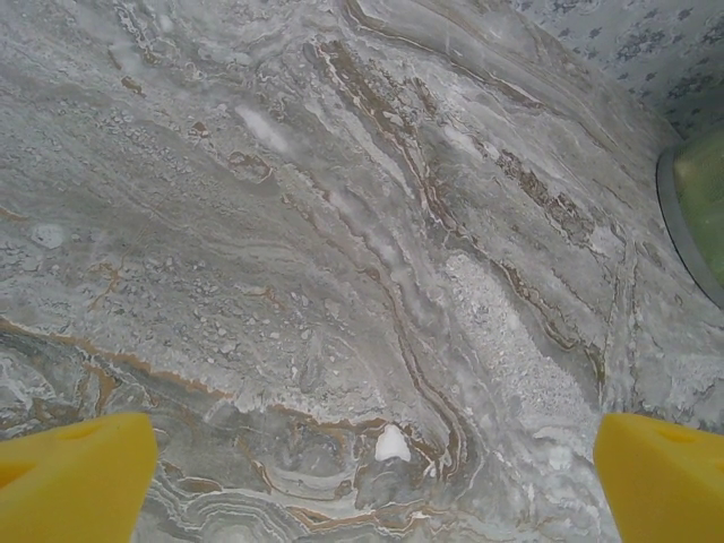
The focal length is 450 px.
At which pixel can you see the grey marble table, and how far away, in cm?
[339,226], 24.7 cm

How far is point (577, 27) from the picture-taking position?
0.484 metres

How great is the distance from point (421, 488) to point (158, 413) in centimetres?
13.3

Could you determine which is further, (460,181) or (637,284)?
(637,284)

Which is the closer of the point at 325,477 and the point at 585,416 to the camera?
the point at 325,477

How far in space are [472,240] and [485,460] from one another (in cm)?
13.9

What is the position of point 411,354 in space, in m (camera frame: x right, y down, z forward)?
(0.024, 0.046, 0.247)

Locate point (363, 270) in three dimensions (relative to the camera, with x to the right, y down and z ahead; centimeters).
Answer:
(-0.2, -0.1, 24.7)

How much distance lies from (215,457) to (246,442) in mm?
13

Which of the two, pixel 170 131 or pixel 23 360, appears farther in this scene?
pixel 170 131

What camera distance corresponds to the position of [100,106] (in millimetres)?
196

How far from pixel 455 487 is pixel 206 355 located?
0.488 ft

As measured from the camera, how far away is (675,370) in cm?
39.9

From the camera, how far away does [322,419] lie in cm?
20.9

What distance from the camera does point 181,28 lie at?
0.230 metres

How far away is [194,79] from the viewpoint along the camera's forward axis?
0.225 meters

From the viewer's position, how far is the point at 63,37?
196 millimetres

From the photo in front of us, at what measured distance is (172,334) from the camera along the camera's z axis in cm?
18.5
